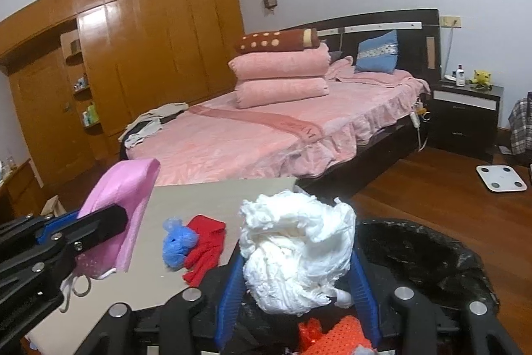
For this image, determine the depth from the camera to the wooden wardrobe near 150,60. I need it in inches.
104.9 inches.
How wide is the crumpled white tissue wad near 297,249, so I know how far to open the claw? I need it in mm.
46 millimeters.
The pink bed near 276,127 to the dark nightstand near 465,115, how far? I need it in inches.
48.6 inches.
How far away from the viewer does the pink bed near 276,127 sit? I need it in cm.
114.3 centimeters.
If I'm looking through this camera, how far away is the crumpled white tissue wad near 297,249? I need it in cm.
9.9 centimeters.
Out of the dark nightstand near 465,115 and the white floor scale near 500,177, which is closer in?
The white floor scale.
